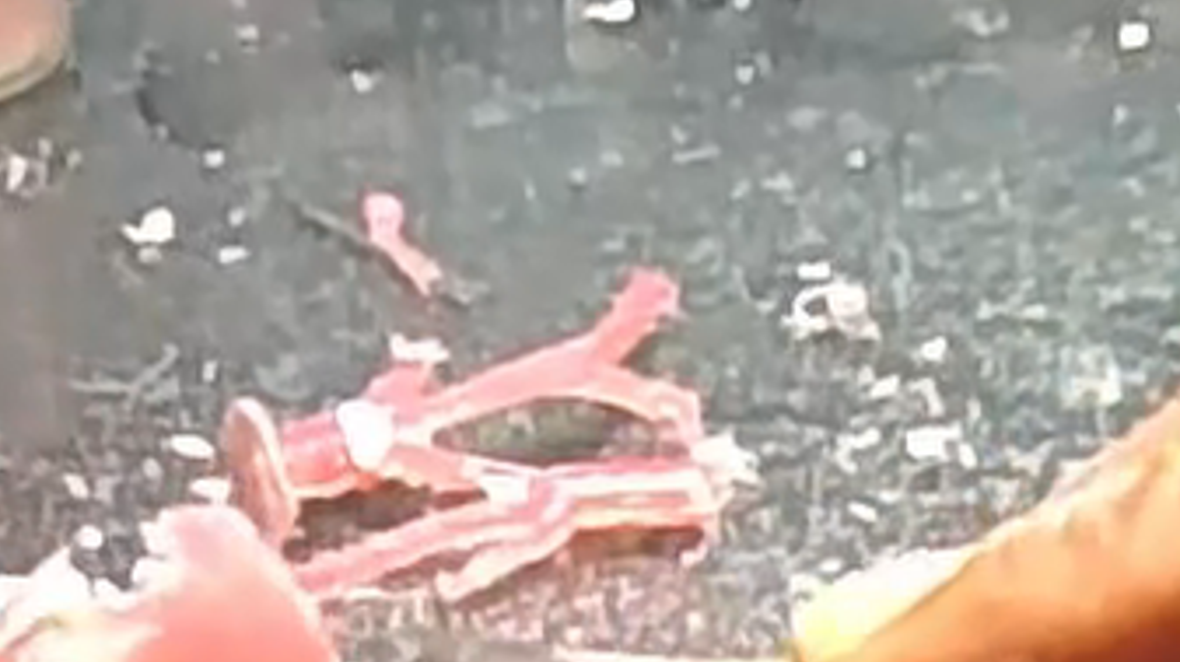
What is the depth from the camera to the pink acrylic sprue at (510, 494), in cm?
32.9
